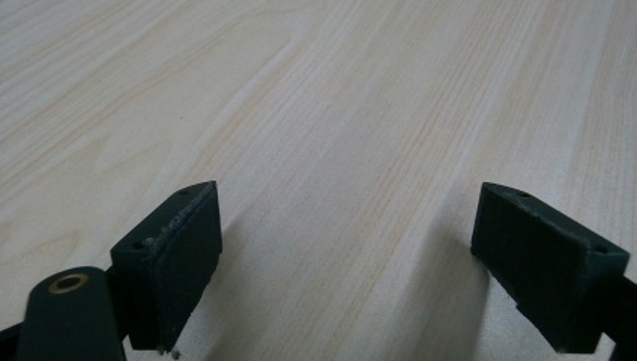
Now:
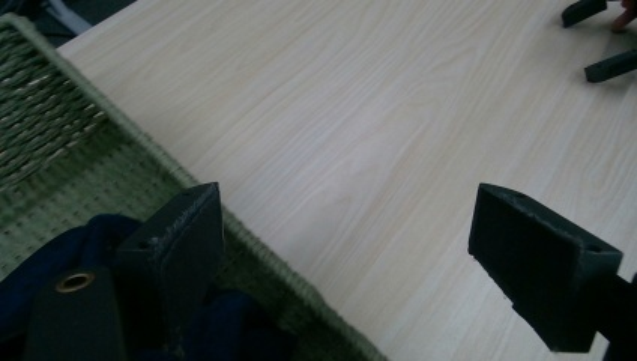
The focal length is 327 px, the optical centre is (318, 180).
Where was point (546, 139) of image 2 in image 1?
[550, 50]
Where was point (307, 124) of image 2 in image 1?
[25, 71]
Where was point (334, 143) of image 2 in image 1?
[77, 105]
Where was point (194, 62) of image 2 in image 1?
out of view
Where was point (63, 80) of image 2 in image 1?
out of view
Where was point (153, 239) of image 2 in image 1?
on the gripper
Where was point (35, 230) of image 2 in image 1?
out of view
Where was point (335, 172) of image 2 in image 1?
[61, 170]
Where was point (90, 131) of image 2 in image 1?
out of view
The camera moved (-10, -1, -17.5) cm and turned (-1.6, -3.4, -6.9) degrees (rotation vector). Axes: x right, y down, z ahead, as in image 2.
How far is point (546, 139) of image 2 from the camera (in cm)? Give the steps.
In image 1: (550, 50)
Lens distortion: small
With the camera's turn undone = (550, 50) rotated by (1.6, 3.4, 6.9) degrees = (599, 65)
Shift in y = 65 - 139 = -74 px
Pixels from centre = 65 - 180 = -115 px
Depth = (focal length * move down - pixels from centre * move ahead) / shift = (327 * (-1) - (-115) * (-17.5)) / (-74) = (-327 - 2012.5) / (-74) = -2339.5 / (-74) = 31.6 cm
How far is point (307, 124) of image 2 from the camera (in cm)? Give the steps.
In image 1: (25, 71)
Lens distortion: small
With the camera's turn undone = (25, 71) rotated by (1.6, 3.4, 6.9) degrees = (70, 34)
Shift in x = 70 - 307 = -237 px
Pixels from centre = 70 - 318 = -248 px
Depth = (focal length * move right - pixels from centre * move ahead) / shift = (327 * (-10) - (-248) * (-17.5)) / (-237) = (-3270 - 4340) / (-237) = -7610 / (-237) = 32.1 cm
